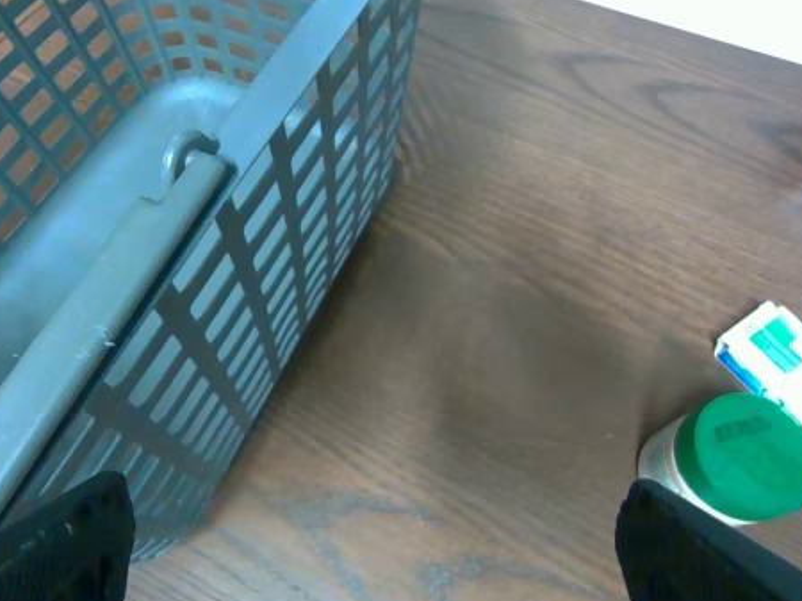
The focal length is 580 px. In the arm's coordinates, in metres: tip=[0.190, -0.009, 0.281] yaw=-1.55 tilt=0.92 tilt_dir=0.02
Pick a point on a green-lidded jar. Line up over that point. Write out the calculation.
Green-lidded jar: pixel (731, 455)
Where the gripper would land: (369, 575)
Offset right in the picture ~ 0.191 m
Offset up in the picture ~ 0.056 m
Picture right, in the arm's axes = (cos(yaw), sin(yaw)) = (cos(-1.55), sin(-1.55)) = (0.021, -1.000)
Picture up, in the arm's axes = (-sin(yaw), cos(yaw)) = (1.000, 0.021)
Move = offset right * picture right + offset up * picture up = 0.191 * (0.021, -1.000) + 0.056 * (1.000, 0.021) = (0.060, -0.190) m
New position = tip + move = (0.190, -0.009) + (0.060, -0.190) = (0.250, -0.199) m
Length of the move = sqrt(0.060**2 + (-0.190)**2) = 0.199 m
Lined up before the move (within 0.02 m)? 0.199 >= 0.02, so no
